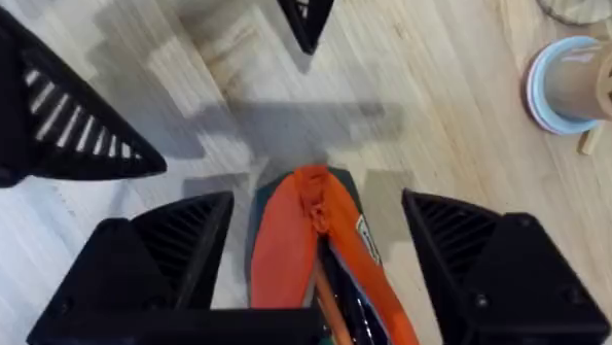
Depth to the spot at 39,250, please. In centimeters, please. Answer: Around 28.2 cm
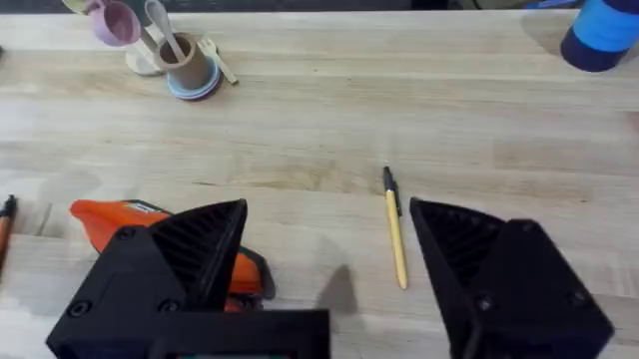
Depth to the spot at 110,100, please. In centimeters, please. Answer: Around 56.6 cm
